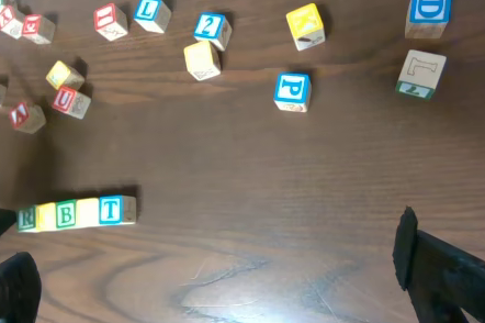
Please report the up or down distance, in the wrist camera image, between the gripper's pointing line and the yellow block at [303, 19].
About 0.034 m up.
Please report the up or down distance, in the wrist camera image, between the gripper's pointing line and the red-lettered cube at [110, 17].
About 0.027 m up.
For the red-lettered cube at [110, 17], what's the left/right correction for the gripper?
0.126 m to the left, approximately.
Left/right offset of the yellow block at [303, 19] with respect to the end effector?
About 0.092 m to the right.
